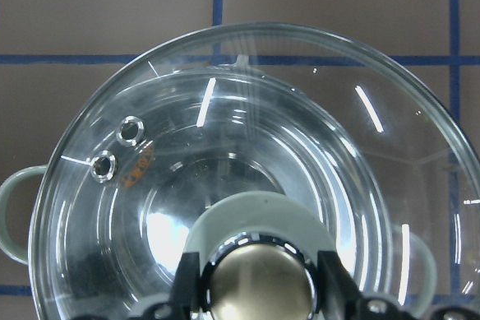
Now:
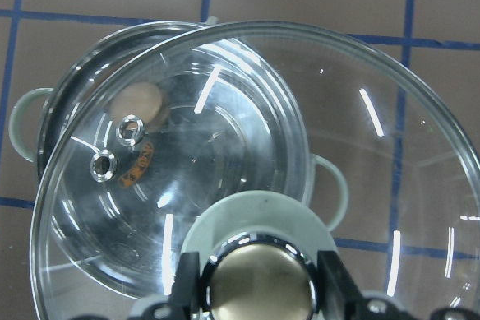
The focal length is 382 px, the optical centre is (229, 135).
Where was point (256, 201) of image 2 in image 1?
moved
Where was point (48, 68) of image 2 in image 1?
[30, 122]
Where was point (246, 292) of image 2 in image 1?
moved
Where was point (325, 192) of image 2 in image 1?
hidden
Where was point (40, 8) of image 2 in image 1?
[14, 50]
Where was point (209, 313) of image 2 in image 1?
moved
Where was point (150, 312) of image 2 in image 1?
on the gripper
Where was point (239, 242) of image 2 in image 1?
moved
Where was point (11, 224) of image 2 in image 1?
[1, 318]
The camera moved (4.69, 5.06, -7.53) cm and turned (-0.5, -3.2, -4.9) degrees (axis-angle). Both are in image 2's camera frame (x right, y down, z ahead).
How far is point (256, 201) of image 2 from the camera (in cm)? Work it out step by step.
Same point in image 1: it moved, so can't triangulate
Estimated depth ≈ 16.7 cm
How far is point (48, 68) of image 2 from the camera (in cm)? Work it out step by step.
Same point in image 1: (30, 122)
Lens distortion: small
With the camera's turn undone = (30, 122) rotated by (0.5, 3.2, 4.9) degrees = (58, 103)
Parallax in y = 103 - 68 = 35 px
Pixels from centre = 103 - 135 = -32 px
Depth = (focal length · move down - pixels from centre · move ahead) / parallax = (382 · 5.06 - (-32) · (-7.53)) / 35 = (1932.92 - 240.96) / 35 = 1691.96 / 35 = 48.3 cm
